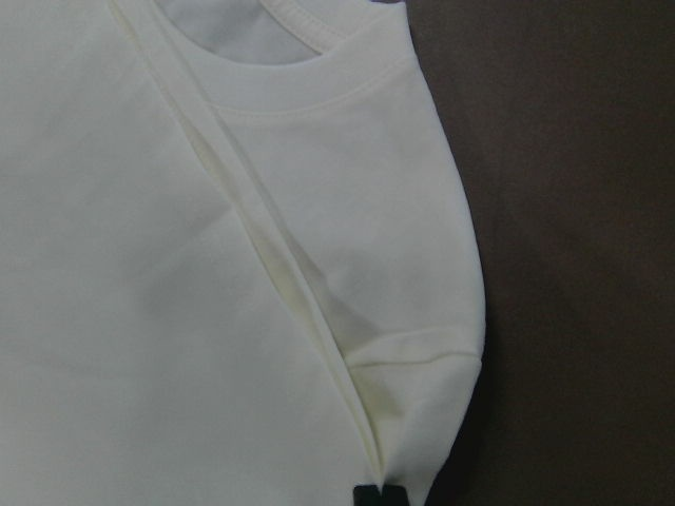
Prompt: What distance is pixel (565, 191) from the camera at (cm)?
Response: 17cm

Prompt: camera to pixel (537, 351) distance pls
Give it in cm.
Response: 17cm

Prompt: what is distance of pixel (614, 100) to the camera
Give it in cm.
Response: 17cm

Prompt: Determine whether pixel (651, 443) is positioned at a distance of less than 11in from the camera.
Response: Yes

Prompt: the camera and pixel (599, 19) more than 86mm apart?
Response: Yes

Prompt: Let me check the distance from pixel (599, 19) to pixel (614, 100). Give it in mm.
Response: 31mm

